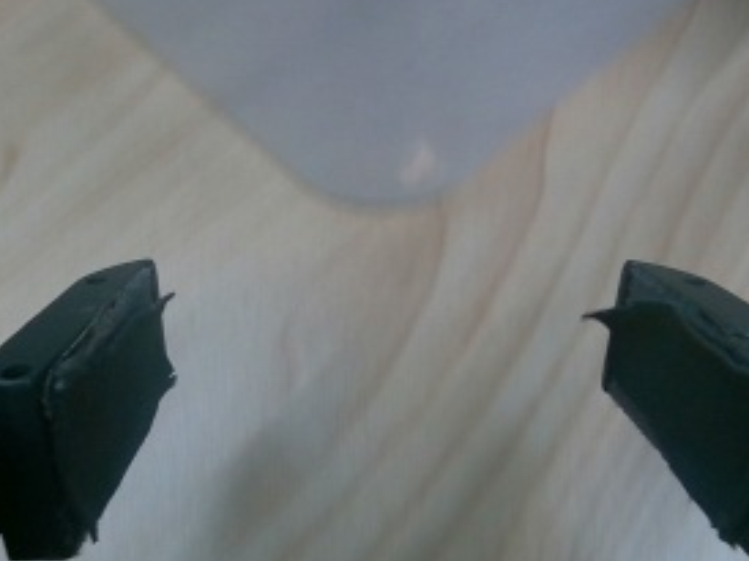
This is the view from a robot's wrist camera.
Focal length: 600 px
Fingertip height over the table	2.8cm.
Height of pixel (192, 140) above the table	0.0cm.
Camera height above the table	12.1cm.
